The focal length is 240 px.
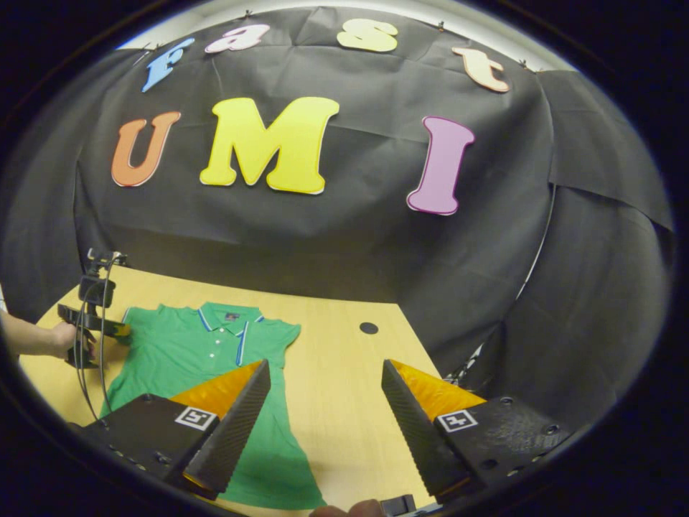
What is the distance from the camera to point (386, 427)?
0.958 feet

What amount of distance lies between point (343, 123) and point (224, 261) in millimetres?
537

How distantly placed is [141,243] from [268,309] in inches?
20.07

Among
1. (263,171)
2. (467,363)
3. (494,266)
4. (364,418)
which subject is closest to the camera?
(364,418)

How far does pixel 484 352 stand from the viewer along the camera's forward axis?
696 millimetres

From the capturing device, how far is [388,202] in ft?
1.832

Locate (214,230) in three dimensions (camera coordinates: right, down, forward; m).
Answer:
(-0.350, -0.090, 0.549)

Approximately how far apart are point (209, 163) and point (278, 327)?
51.9 centimetres

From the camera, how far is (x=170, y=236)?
53.3 centimetres

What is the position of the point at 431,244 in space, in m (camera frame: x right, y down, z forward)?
(0.248, -0.046, 0.619)

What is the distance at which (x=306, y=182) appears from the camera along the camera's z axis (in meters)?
0.529

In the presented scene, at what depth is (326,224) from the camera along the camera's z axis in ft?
1.883

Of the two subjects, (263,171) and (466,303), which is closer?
(263,171)

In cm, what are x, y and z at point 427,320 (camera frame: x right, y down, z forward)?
(28.5, 23.6, 71.9)

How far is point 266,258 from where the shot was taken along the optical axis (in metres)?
0.605

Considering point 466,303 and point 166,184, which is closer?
point 166,184

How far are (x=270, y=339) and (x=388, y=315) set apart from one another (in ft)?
1.216

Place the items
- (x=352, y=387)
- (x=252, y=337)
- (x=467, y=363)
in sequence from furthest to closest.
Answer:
(x=467, y=363) → (x=252, y=337) → (x=352, y=387)

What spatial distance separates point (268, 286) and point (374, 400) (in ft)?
1.540

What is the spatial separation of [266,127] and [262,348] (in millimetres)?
599

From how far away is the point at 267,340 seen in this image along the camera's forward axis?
45.8cm

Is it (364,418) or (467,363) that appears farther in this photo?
(467,363)

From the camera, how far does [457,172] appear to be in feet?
1.691
